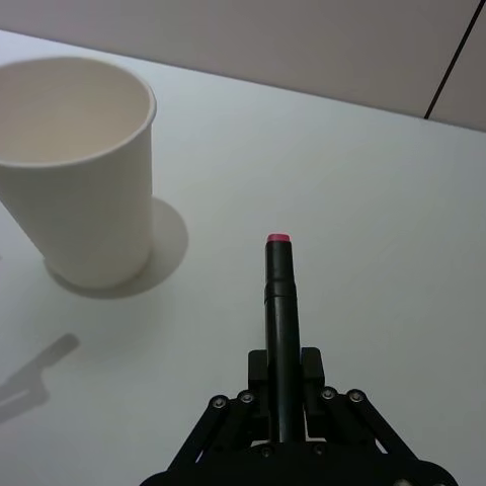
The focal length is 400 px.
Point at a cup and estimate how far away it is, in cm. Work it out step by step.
Position in the image: (52, 131)
Opposite edges: (54, 58), (54, 271)
Size in pixels = 271 - 58 = 213 px
Physical size ~ 11.8 cm
Distance = focal length * physical size / size in pixels = 400 * 11.8 / 213 = 22.2 cm
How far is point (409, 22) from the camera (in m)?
0.356
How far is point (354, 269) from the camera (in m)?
0.294
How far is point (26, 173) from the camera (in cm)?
15.4
